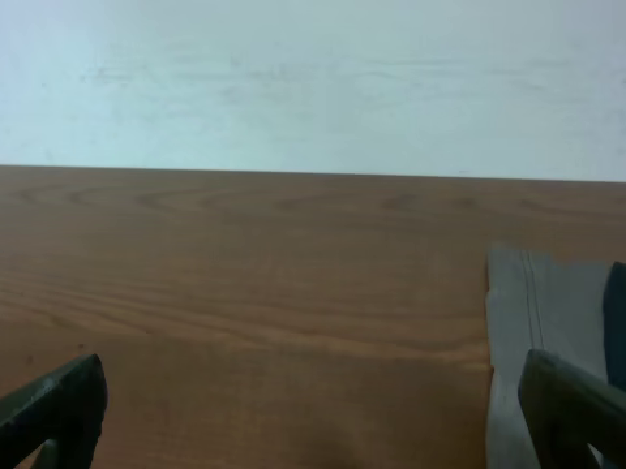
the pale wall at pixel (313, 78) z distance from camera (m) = 0.55
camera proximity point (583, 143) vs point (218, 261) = point (218, 261)
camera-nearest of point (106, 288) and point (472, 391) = point (472, 391)
